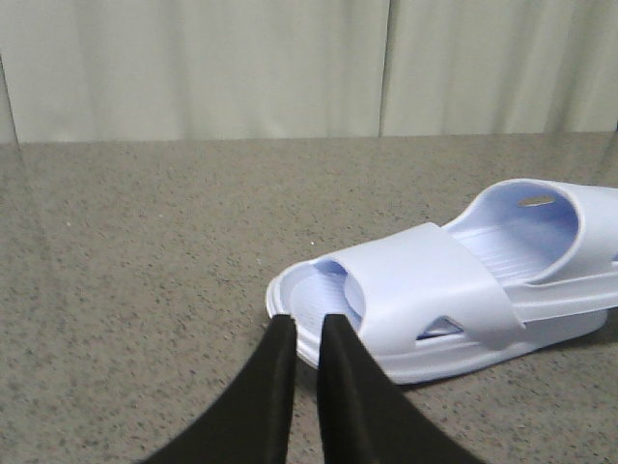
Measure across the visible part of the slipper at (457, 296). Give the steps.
Real size ≈ 9.1 cm
Edge pixels: (434, 225), (481, 368)
Size in the image = sqrt((481 - 434)^2 + (368 - 225)^2) = 151 px
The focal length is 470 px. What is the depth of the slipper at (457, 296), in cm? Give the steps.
Distance from the camera = focal length * real size / size in the image = 470 * 9.1 / 151 = 28.3 cm
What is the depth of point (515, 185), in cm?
31.7
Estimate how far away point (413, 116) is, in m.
0.634
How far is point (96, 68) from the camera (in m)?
0.519
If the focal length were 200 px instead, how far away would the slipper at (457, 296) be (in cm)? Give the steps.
Distance from the camera = focal length * real size / size in the image = 200 * 9.1 / 151 = 12.1 cm
